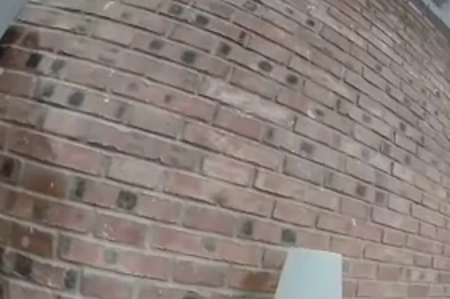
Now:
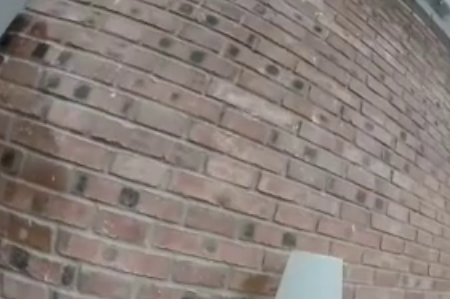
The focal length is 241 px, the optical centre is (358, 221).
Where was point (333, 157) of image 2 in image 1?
[331, 151]
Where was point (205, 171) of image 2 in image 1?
[201, 171]
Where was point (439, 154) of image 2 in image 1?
[440, 144]
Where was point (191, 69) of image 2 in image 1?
[183, 70]
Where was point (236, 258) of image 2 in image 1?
[235, 256]
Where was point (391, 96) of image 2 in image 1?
[389, 87]
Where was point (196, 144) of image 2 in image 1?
[191, 144]
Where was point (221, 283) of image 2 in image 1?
[222, 282]
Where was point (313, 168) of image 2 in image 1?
[310, 163]
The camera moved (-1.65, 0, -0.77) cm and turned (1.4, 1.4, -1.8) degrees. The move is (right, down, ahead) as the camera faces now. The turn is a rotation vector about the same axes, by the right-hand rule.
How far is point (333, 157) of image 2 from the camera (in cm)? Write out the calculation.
Same point in image 1: (331, 151)
Lens distortion: small
With the camera's turn undone = (331, 151) rotated by (-1.4, -1.4, 1.8) degrees = (327, 156)
Disparity in x = 327 - 333 = -6 px, too small to triangulate
Estimated depth ≈ 69.2 cm
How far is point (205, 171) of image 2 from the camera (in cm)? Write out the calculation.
Same point in image 1: (201, 171)
Lens distortion: too large to triangulate
Estimated depth ≈ 46.9 cm
